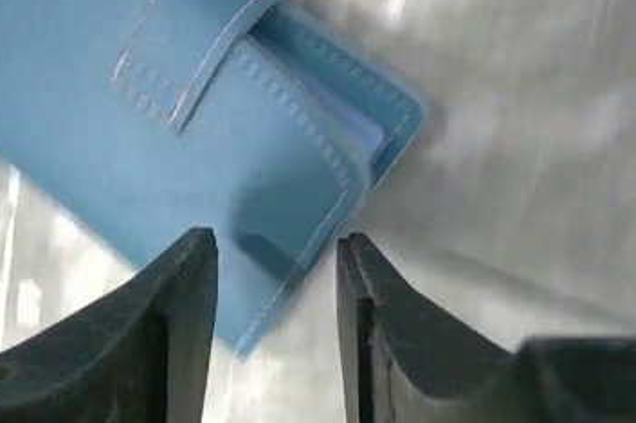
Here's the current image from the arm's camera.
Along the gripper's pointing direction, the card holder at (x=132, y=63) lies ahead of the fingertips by 0.03 metres.
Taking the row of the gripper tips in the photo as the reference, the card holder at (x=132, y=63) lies above it.
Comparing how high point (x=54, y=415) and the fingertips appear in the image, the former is lower.
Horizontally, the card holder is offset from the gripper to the left.
